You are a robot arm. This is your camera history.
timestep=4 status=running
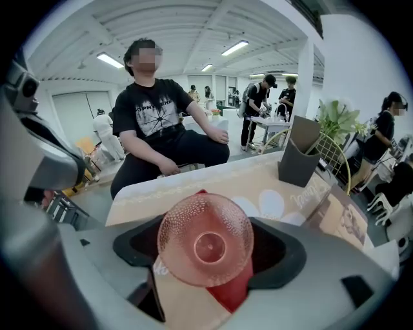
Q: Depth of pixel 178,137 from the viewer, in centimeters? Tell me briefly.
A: 59.7 cm.
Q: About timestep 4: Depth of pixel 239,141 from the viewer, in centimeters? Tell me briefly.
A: 231.9 cm from the camera.
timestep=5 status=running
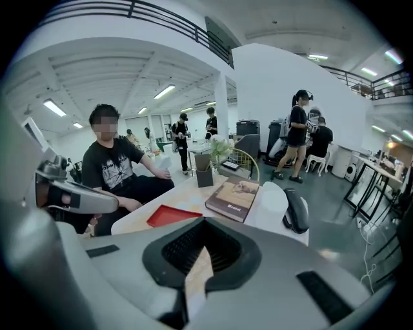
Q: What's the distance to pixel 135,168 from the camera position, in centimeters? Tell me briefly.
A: Close to 137.5 cm.
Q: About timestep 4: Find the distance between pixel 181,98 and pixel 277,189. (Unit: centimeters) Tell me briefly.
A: Around 66.3 cm.
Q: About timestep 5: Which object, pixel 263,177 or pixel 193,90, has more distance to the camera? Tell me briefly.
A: Probably pixel 193,90.
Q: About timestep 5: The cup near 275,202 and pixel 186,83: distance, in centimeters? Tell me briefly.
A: Close to 388.7 cm.
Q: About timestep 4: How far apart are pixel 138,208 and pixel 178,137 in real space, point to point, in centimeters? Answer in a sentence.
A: It's about 49.9 cm.
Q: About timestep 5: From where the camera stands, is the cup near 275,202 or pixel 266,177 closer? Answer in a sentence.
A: That would be the cup near 275,202.
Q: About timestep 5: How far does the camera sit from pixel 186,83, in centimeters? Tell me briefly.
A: 265.5 cm or so.
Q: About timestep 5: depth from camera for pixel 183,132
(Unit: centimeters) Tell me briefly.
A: Roughly 204.3 cm.
